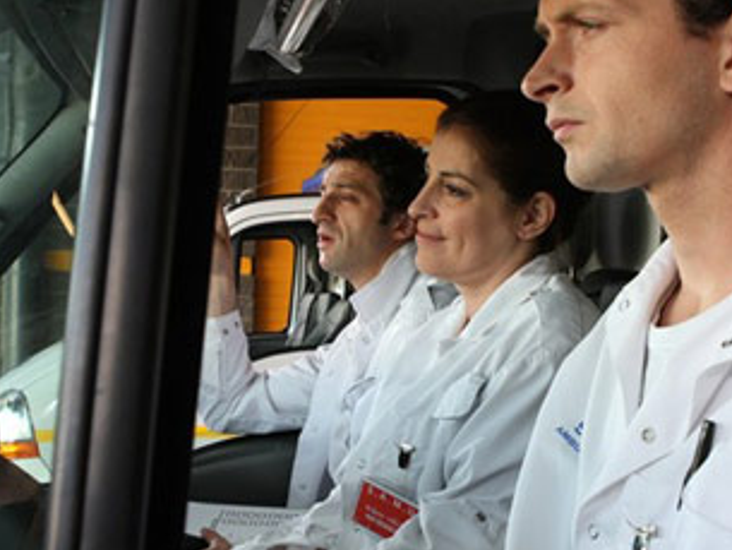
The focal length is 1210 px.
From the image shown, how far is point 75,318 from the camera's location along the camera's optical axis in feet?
2.10

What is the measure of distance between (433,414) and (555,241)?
1.66 ft

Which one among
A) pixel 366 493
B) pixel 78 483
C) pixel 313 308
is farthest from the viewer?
pixel 313 308

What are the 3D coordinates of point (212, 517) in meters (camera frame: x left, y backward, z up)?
(0.36, -2.86, -0.57)

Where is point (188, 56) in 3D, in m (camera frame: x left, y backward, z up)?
(0.09, -0.64, 0.11)

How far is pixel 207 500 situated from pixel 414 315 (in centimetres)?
78

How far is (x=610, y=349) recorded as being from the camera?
57.6 inches

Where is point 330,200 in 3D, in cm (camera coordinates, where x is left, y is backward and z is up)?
(10, -339, 21)

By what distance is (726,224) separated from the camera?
1318mm

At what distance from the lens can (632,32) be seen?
4.42ft

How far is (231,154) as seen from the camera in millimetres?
7180

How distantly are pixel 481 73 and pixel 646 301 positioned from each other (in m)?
1.89

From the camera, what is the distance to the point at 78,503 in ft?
2.08

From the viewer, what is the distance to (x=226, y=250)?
2.97 metres

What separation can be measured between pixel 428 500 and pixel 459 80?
65.4 inches

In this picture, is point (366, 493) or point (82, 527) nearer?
point (82, 527)

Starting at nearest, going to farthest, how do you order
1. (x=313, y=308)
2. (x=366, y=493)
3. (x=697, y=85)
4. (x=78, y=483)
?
(x=78, y=483) < (x=697, y=85) < (x=366, y=493) < (x=313, y=308)

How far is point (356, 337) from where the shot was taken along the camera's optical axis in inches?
127

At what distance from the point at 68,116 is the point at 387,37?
8.67 feet

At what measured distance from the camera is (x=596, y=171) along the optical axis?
1349 mm

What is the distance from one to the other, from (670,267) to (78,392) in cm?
100

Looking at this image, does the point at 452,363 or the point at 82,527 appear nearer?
the point at 82,527

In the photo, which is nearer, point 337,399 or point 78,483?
point 78,483
